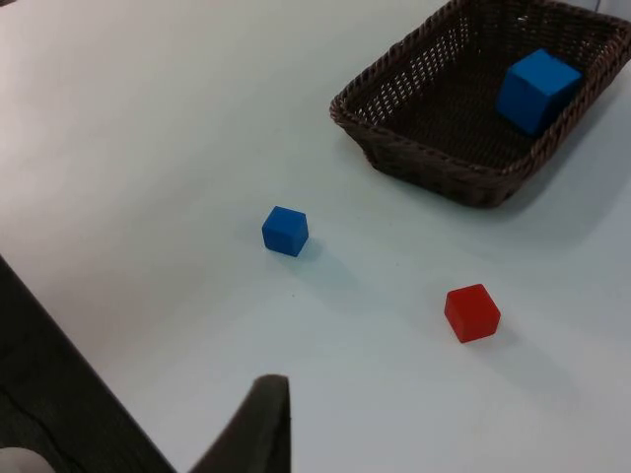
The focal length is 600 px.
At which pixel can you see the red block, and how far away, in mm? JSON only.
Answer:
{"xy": [472, 311], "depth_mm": 440}

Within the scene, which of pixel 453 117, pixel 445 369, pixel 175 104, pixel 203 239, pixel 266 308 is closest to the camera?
pixel 445 369

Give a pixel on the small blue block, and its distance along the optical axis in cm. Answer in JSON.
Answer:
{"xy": [284, 232], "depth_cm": 49.6}

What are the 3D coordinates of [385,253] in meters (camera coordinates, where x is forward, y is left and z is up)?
(0.513, -0.061, 0.000)

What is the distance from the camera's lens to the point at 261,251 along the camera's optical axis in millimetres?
521

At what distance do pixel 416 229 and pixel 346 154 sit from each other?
0.394 ft

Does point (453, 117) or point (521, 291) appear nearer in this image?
point (521, 291)

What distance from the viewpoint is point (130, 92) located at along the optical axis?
0.685 metres

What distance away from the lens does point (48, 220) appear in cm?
55.8

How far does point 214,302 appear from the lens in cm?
48.8

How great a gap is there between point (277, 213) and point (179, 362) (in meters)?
0.147

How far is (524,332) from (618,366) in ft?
0.220

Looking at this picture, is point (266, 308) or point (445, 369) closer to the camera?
point (445, 369)

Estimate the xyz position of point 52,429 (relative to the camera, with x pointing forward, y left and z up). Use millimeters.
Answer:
(1184, 510, -343)

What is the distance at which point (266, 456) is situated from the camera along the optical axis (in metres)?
0.086

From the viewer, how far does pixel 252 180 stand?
581 millimetres

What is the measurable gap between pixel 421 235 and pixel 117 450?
0.843m

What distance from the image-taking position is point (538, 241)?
20.28 inches

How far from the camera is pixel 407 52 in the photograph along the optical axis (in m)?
0.598
